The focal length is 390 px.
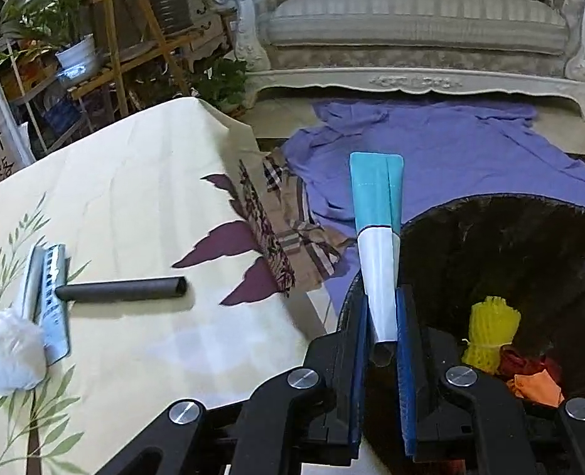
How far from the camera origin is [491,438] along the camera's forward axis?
0.056 m

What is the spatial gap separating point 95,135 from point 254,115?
140.7cm

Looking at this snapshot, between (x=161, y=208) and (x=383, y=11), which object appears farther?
(x=383, y=11)

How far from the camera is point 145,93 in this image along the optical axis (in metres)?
1.379

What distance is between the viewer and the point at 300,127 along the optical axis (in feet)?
5.137

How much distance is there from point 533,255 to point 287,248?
0.812 m

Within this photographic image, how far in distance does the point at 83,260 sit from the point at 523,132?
1.503 metres

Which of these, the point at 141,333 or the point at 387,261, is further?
the point at 141,333

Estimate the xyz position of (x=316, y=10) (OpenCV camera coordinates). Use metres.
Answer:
(0.056, -0.918, 1.382)

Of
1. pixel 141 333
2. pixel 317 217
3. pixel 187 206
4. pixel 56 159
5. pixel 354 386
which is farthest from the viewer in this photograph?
pixel 317 217

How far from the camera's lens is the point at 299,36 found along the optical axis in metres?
1.459

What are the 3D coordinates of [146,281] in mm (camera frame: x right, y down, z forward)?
(-80, 24, 198)

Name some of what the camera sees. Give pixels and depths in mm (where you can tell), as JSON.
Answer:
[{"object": "white wad", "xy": [12, 351]}, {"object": "floral tablecloth", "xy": [125, 201], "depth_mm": 272}, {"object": "sofa", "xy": [413, 25], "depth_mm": 1272}, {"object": "black tube", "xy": [125, 288], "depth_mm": 198}, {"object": "black-lined trash bin", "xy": [533, 226], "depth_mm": 291}]

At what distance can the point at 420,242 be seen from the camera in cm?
30.2

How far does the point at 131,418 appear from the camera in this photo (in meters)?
0.152

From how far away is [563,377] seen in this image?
263 mm

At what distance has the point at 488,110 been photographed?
1.387 meters

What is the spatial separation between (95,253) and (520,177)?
1.236 m
